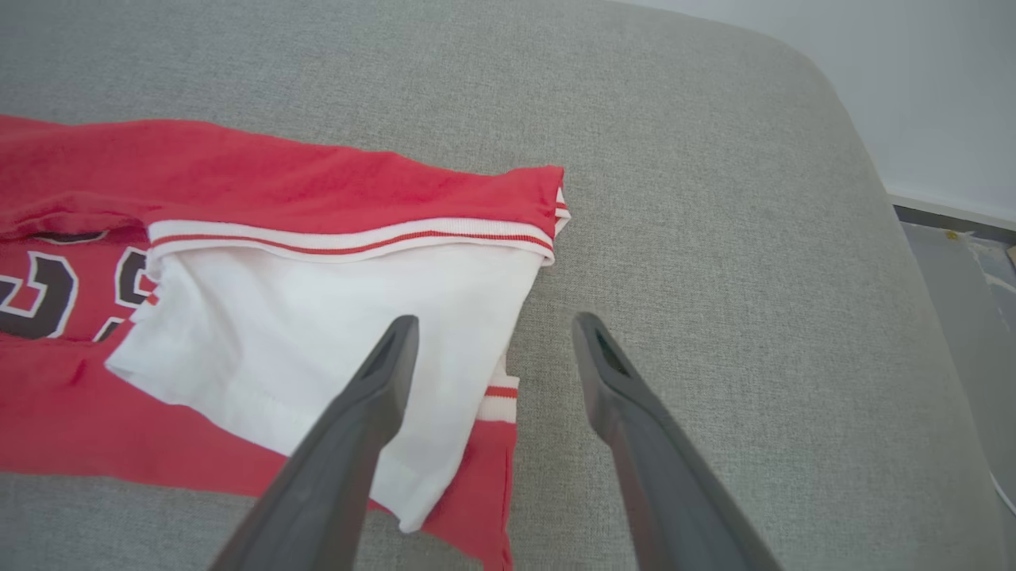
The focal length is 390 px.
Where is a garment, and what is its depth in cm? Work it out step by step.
Pixel: (227, 189)
Endpoints: (243, 493), (287, 141)
Size in the image = √((287 − 243)² + (493 − 141)²) = 355 px
True size ≈ 15.9 cm
Depth = focal length × true size ÷ size in the image = 390 × 15.9 ÷ 355 = 17.5 cm
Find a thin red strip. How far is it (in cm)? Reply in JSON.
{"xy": [429, 232], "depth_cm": 16.5}
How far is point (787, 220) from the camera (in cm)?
23.3
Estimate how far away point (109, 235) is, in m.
0.17
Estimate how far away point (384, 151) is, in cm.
19.0
